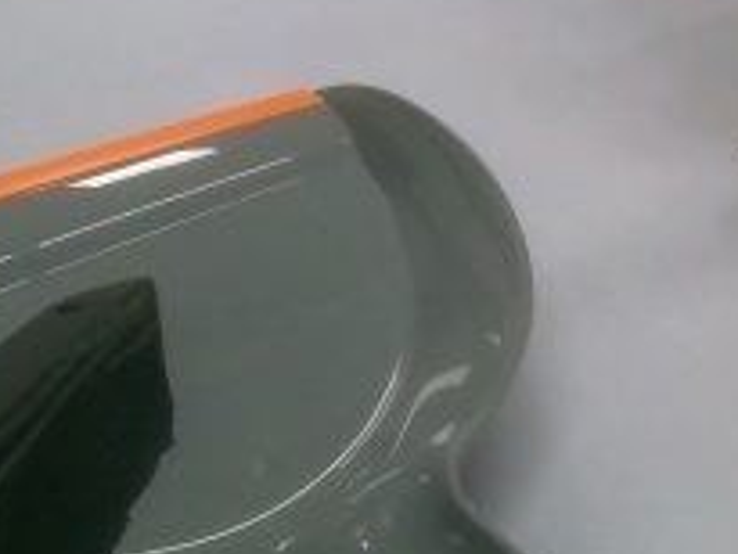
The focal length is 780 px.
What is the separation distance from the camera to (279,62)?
277 millimetres

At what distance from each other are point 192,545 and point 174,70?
16.9cm

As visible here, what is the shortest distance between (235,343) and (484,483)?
0.066 m

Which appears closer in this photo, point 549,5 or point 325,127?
point 325,127

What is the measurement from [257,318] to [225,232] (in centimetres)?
3.1

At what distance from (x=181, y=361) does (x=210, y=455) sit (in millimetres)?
26

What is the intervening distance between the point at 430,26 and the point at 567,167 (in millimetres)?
93

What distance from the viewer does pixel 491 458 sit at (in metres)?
0.174

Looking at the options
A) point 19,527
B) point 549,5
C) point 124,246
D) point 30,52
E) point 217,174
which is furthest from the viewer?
point 549,5

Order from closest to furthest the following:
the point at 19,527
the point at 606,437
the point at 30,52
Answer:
the point at 19,527
the point at 606,437
the point at 30,52

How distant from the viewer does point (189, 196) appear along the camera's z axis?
218 mm

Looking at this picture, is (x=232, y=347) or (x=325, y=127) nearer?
(x=232, y=347)

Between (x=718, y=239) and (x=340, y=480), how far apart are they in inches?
5.62

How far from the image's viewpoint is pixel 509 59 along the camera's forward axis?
295mm

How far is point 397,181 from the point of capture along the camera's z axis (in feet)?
0.734

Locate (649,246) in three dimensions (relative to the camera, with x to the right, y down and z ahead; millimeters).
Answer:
(84, -9, 228)

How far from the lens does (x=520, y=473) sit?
17.2 centimetres

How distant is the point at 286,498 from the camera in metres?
0.161

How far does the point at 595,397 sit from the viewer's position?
0.188m

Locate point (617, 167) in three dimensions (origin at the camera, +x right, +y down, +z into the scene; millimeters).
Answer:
(83, -37, 254)

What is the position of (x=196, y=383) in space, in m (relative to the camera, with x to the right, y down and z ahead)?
(-0.038, 0.024, 0.178)

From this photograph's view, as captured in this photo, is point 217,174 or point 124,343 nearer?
point 124,343

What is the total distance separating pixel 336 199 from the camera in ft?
0.737
